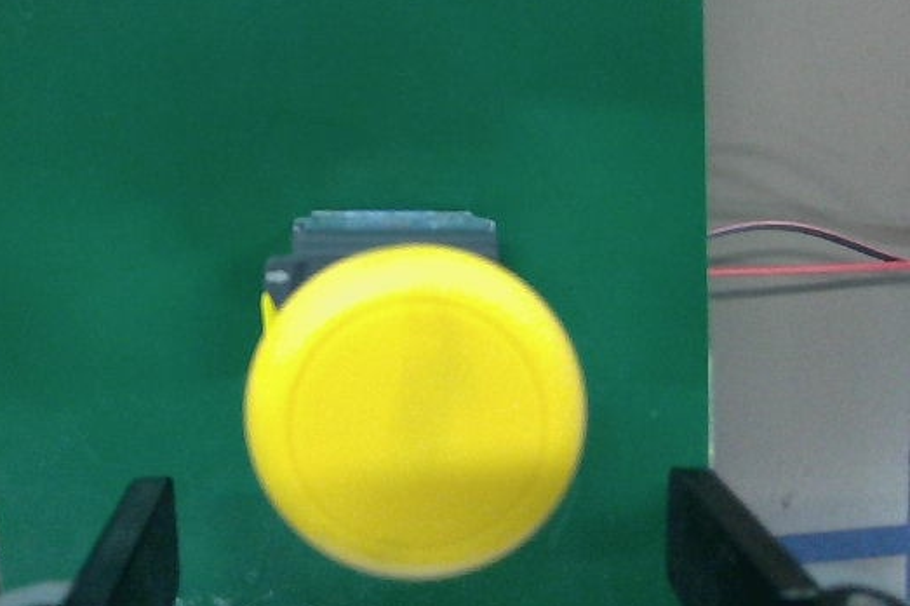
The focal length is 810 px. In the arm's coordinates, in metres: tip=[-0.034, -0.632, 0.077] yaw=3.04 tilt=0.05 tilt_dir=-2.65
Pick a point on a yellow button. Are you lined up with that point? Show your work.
Yellow button: at (414, 410)
Going straight down, the gripper lands at: (416, 490)
Gap right in the image ≈ -0.003 m
Gap up in the image ≈ 0.025 m
Image right, in the arm's axes = (cos(yaw), sin(yaw)) = (cos(3.04), sin(3.04)) = (-0.995, 0.101)
Image up, in the arm's axes = (-sin(yaw), cos(yaw)) = (-0.101, -0.995)
Move = gap right × image right + gap up × image up = -0.003 × (-0.995, 0.101) + 0.025 × (-0.101, -0.995) = (0.000, -0.025) m
New position = tip + move = (-0.034, -0.632) + (0.000, -0.025) = (-0.034, -0.657) m
Length of the move = √(0.000² + (-0.025)²) = 0.025 m
Lined up (within 0.02 m)? 0.025 ≥ 0.02, so no
